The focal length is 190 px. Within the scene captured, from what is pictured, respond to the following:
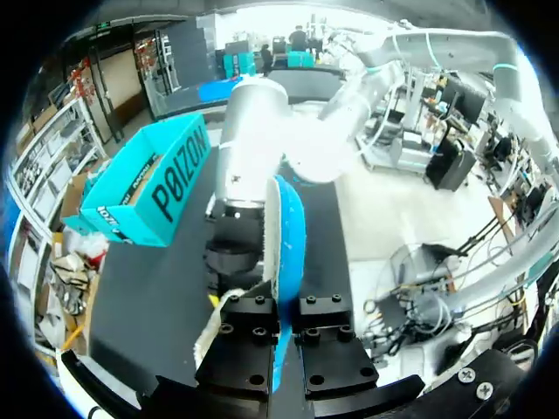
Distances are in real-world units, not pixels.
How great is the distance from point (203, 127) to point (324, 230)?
1.634ft

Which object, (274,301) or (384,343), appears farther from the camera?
(384,343)

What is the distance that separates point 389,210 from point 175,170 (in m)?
1.531

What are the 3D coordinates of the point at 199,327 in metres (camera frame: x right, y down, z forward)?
(-0.163, 0.217, 0.278)

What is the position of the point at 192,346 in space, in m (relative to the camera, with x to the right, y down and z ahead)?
(-0.175, 0.250, 0.252)

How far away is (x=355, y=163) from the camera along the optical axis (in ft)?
5.720

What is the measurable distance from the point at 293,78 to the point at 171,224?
1.647 meters

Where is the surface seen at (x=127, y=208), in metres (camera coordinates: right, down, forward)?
(-0.298, -0.012, 0.258)

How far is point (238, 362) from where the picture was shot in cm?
5.0

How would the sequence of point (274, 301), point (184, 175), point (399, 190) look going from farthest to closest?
point (399, 190) → point (184, 175) → point (274, 301)

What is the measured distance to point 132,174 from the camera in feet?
1.583

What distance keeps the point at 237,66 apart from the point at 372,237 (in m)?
1.850

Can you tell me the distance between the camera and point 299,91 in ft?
3.559

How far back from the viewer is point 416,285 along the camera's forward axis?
74.8 cm

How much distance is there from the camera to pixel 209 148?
1.957 ft

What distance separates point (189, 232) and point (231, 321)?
1.278 ft

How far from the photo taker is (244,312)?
74mm

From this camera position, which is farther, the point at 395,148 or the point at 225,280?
the point at 395,148

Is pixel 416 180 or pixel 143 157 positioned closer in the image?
pixel 143 157

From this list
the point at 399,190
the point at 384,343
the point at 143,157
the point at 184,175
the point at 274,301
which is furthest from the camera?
the point at 399,190

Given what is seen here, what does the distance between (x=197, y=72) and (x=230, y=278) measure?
1662 mm

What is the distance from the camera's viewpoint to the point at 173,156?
1.251ft

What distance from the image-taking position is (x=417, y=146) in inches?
55.71
